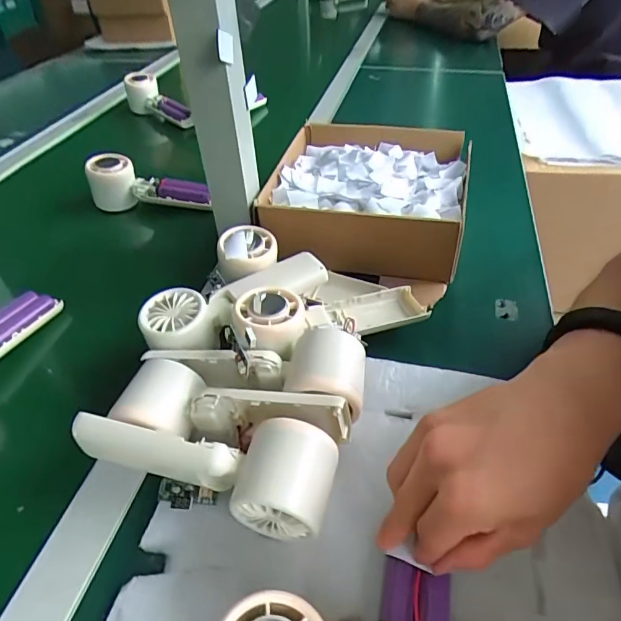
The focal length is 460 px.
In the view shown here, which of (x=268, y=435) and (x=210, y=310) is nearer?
(x=268, y=435)

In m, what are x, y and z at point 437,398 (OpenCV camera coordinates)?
(0.099, 0.068, 0.357)

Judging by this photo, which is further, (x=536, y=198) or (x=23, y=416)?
(x=536, y=198)

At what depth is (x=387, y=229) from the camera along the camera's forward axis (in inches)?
17.00

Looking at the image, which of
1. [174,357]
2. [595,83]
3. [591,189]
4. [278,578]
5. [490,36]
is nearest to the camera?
[278,578]

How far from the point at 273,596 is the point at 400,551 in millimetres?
79

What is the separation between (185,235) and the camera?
21.86 inches

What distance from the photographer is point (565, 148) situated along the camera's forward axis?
3.303 ft

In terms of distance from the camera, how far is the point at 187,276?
0.519 meters

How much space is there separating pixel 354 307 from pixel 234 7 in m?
0.262

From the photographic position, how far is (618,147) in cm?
102.7

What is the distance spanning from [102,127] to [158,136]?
0.381ft

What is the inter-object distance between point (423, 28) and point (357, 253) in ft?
3.985

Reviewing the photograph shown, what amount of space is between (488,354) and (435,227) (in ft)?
0.425

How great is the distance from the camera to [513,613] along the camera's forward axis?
25.2 centimetres

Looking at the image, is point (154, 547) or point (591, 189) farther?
point (591, 189)

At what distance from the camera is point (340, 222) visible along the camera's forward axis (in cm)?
43.6

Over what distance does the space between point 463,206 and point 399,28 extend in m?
1.179

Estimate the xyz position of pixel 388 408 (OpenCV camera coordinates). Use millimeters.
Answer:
(59, 75, 349)

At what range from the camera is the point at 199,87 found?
1.244 feet

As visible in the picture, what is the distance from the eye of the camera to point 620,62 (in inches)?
43.84

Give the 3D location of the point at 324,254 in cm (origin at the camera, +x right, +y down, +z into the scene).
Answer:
(1.4, -5.7, 46.7)

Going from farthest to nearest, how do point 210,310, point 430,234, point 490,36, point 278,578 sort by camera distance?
point 490,36, point 430,234, point 210,310, point 278,578
